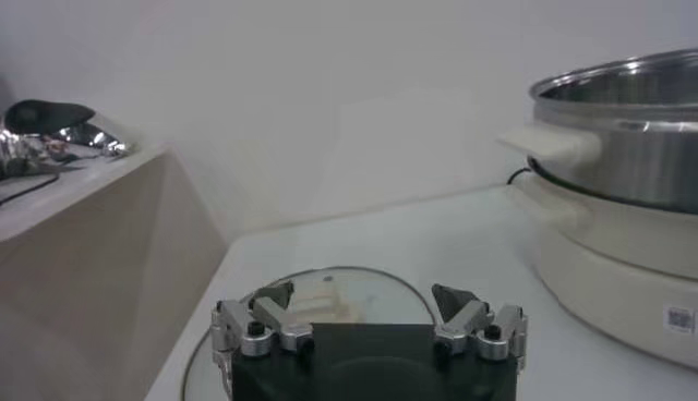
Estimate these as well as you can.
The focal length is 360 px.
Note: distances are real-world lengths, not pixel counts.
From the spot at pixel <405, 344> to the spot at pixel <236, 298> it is 43.0cm.
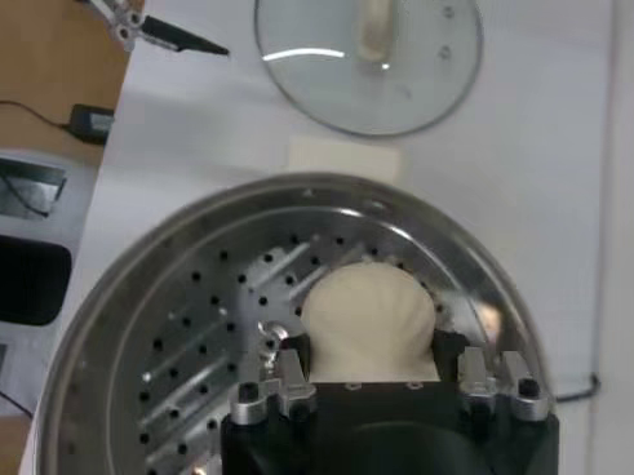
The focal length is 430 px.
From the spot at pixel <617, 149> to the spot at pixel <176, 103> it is 54.7cm.
